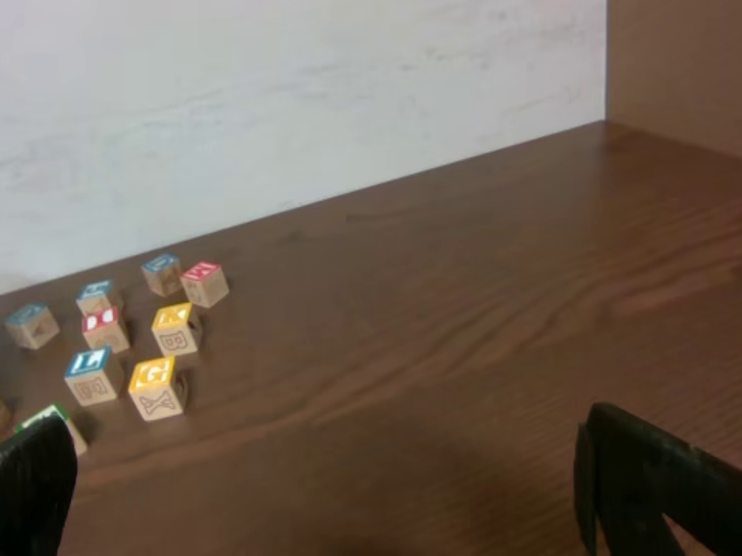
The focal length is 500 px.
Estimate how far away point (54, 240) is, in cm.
57.9
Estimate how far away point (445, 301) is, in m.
0.407
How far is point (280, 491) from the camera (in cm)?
28.6
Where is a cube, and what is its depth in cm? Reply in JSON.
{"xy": [93, 376], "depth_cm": 36.9}
